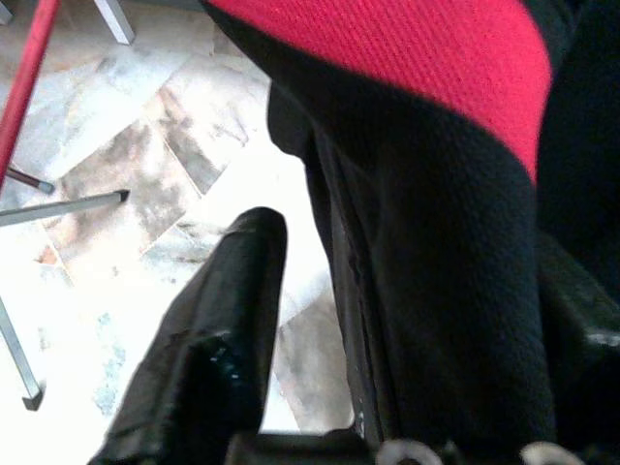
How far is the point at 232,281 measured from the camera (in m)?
0.067

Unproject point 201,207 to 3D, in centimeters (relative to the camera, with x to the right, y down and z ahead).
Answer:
(-25.3, -4.8, 92.1)

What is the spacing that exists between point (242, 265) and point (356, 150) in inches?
1.13

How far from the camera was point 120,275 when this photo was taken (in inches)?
34.12

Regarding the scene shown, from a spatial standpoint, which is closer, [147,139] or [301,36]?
[301,36]

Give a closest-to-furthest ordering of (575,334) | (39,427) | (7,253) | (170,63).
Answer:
(575,334)
(39,427)
(7,253)
(170,63)

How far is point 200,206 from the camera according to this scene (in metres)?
0.923

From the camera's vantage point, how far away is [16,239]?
913 millimetres

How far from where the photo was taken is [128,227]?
2.989ft

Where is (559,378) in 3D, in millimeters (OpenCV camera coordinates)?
(39, 23, 61)

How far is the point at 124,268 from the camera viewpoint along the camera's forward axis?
87.2cm

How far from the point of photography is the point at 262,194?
0.927 meters

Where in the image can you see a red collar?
(407, 58)

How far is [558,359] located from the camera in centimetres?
6.1

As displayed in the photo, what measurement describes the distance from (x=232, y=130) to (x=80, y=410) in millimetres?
700

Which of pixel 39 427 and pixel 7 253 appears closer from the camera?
pixel 39 427

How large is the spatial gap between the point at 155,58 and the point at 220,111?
28.4 centimetres

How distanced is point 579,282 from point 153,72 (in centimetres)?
122.2
